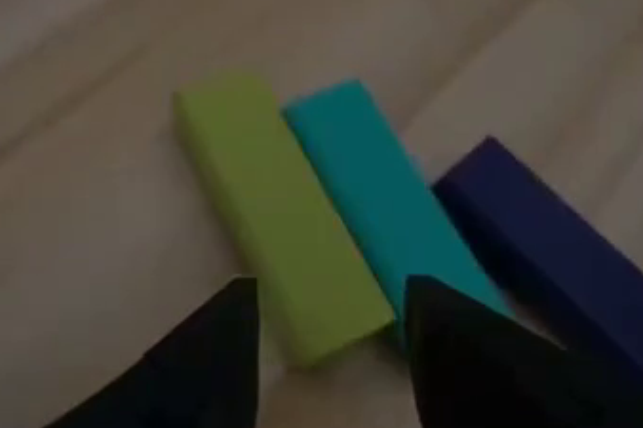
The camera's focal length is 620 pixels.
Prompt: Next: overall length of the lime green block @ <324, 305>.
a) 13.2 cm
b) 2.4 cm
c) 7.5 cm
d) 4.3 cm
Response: c) 7.5 cm

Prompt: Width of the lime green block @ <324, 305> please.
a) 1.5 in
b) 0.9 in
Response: b) 0.9 in

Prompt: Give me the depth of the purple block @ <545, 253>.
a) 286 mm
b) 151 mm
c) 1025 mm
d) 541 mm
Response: b) 151 mm

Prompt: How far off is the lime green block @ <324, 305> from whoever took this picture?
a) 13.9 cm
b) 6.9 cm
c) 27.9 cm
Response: a) 13.9 cm

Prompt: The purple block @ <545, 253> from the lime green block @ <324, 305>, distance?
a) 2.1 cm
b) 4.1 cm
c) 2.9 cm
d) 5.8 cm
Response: d) 5.8 cm

